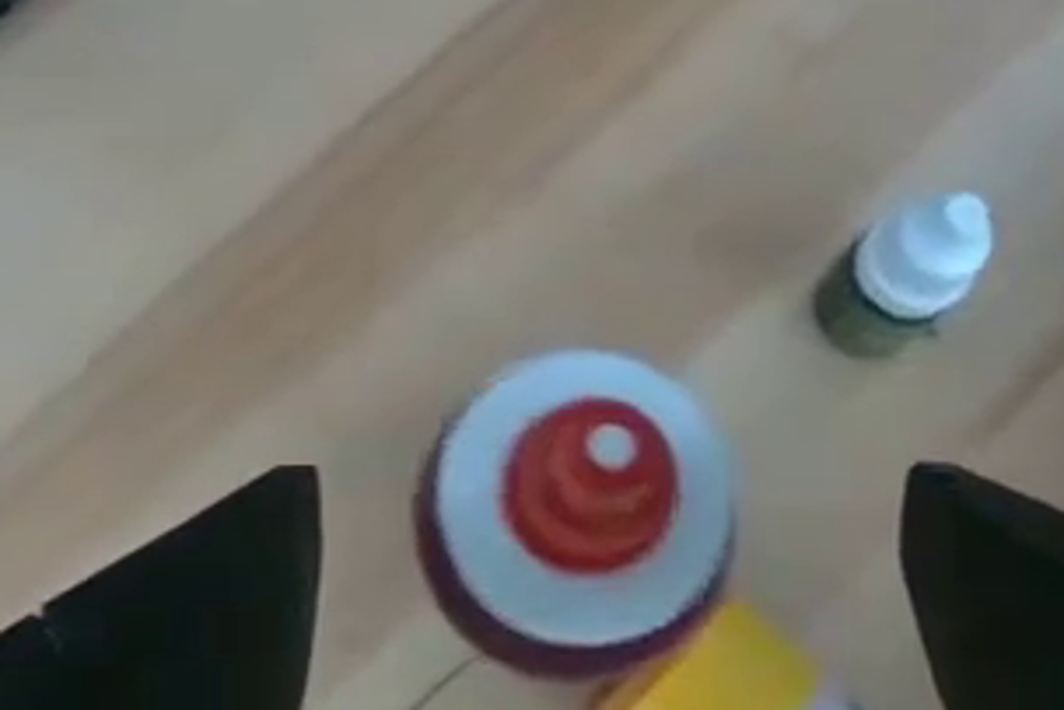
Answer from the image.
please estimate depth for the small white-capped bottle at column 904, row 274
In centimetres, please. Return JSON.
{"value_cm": 17.3}
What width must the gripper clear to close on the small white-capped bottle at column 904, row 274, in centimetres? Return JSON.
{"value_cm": 1.7}
